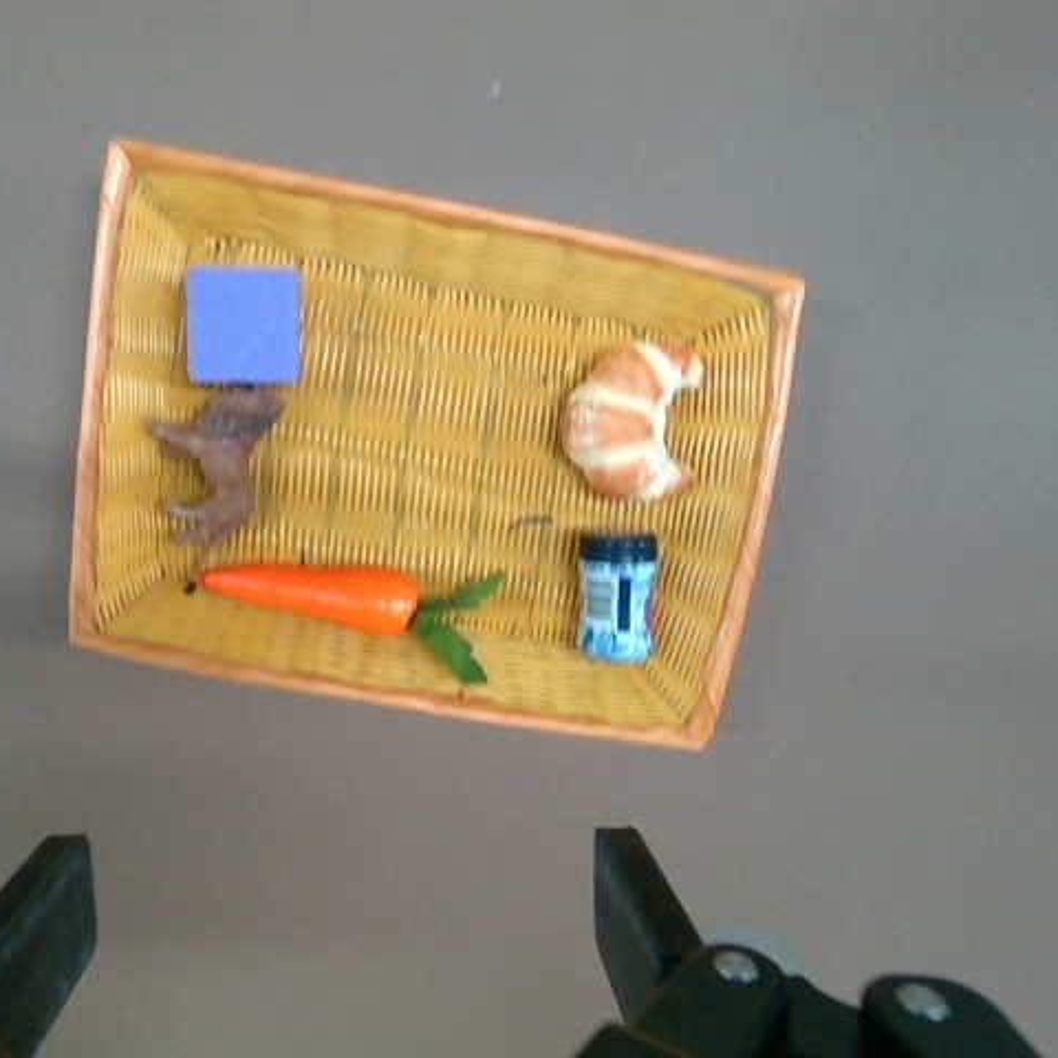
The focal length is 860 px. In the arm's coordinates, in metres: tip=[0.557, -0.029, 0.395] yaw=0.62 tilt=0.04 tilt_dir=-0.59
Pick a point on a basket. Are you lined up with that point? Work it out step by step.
Basket: pixel (455, 320)
Where the gripper would land: (371, 531)
Error right in the picture ≈ 0.055 m
Error up in the picture ≈ 0.132 m
Picture right, in the arm's axes = (cos(yaw), sin(yaw)) = (cos(0.62), sin(0.62)) = (0.814, 0.581)
Picture up, in the arm's axes = (-sin(yaw), cos(yaw)) = (-0.581, 0.814)
Move = error right × picture right + error up × picture up = 0.055 × (0.814, 0.581) + 0.132 × (-0.581, 0.814) = (-0.032, 0.139) m
Goal = tip + move = (0.557, -0.029) + (-0.032, 0.139) = (0.525, 0.110) m
Distance to move = √((-0.032)² + 0.139²) = 0.143 m
Lined up (within 0.02 m)? 0.143 ≥ 0.02, so no
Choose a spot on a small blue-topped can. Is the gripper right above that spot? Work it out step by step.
Small blue-topped can: pixel (616, 563)
Where the gripper would land: (371, 531)
Error right in the picture ≈ 0.148 m
Error up in the picture ≈ -0.016 m
Picture right, in the arm's axes = (cos(yaw), sin(yaw)) = (cos(0.62), sin(0.62)) = (0.814, 0.581)
Picture up, in the arm's axes = (-sin(yaw), cos(yaw)) = (-0.581, 0.814)
Move = error right × picture right + error up × picture up = 0.148 × (0.814, 0.581) + (-0.016) × (-0.581, 0.814) = (0.130, 0.073) m
Goal = tip + move = (0.557, -0.029) + (0.130, 0.073) = (0.687, 0.044) m
Distance to move = √(0.130² + 0.073²) = 0.149 m
Lined up (within 0.02 m)? 0.149 ≥ 0.02, so no
